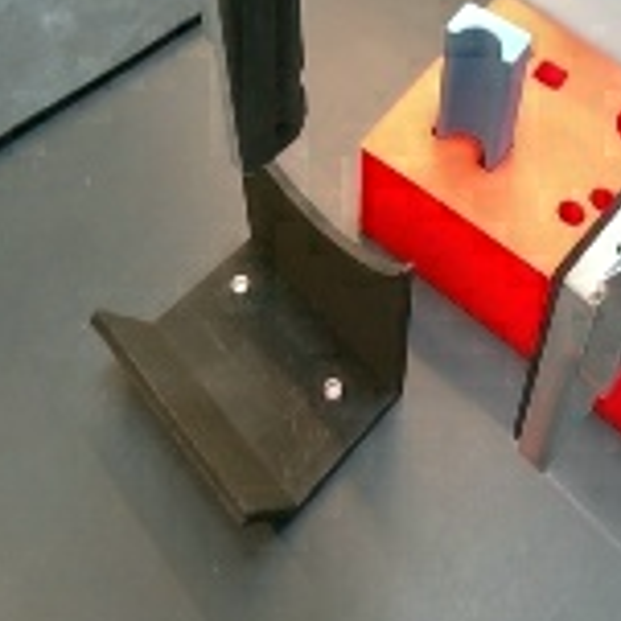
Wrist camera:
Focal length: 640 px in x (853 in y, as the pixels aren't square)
Who's farther from the camera here, the spot at pixel (314, 351) or the spot at pixel (199, 606)?
Answer: the spot at pixel (314, 351)
Give the depth of the spot at pixel (67, 326) relative to the camera. No need to be exact. Spell it out.
Answer: fifteen inches
Work out whether the spot at pixel (30, 92) or the spot at pixel (528, 322) is the more distant one.
Answer: the spot at pixel (30, 92)
Need depth of the spot at pixel (573, 532) from the camera. No need to be exact. Spell it out.
Answer: twelve inches
please estimate depth for the spot at pixel (154, 265)
No need to be exact. Spell it out.
Answer: sixteen inches
